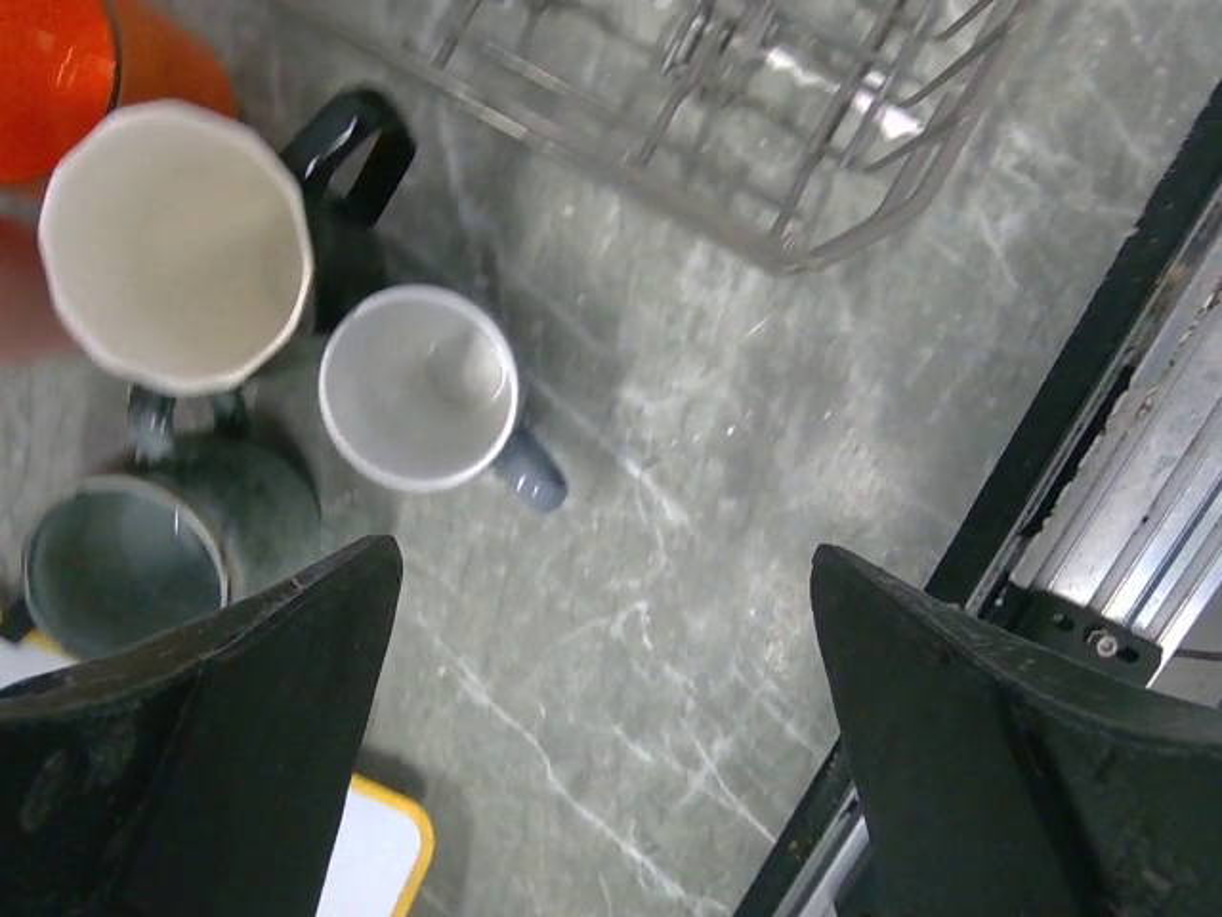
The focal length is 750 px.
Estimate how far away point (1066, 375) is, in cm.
33.5
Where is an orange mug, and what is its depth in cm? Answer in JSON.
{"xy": [79, 58], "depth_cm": 29.2}
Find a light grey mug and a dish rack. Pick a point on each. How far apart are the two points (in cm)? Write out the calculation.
Light grey mug: pixel (417, 377), depth ≈ 33.0 cm
Dish rack: pixel (791, 128), depth ≈ 31.7 cm
Gap across the image ≈ 19.3 cm
Depth gap = 33.0 - 31.7 = 1.3 cm
Straight-line distance = sqrt(gap across the image^2 + depth gap^2) = sqrt(19.3^2 + 1.3^2) = 19.3 cm
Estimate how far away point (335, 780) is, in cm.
11.8
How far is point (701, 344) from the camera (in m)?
0.336
